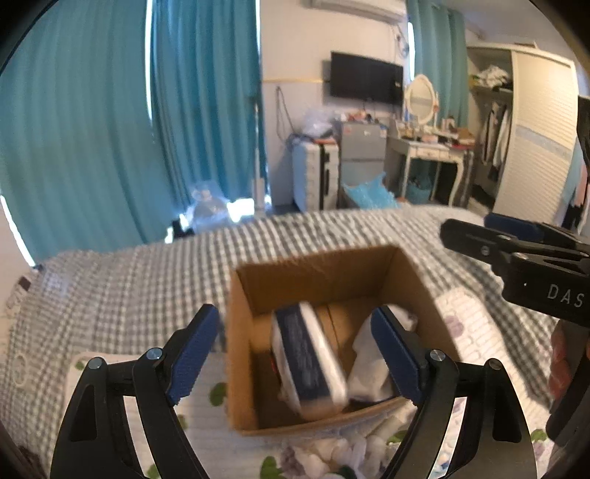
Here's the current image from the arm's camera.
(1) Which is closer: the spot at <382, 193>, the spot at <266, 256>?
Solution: spot at <266, 256>
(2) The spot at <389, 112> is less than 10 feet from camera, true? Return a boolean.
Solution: true
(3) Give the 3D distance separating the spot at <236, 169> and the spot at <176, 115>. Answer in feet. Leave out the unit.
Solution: 2.5
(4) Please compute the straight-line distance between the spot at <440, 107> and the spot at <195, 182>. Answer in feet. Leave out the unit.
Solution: 8.5
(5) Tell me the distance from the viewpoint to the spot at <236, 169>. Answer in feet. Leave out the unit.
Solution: 6.3
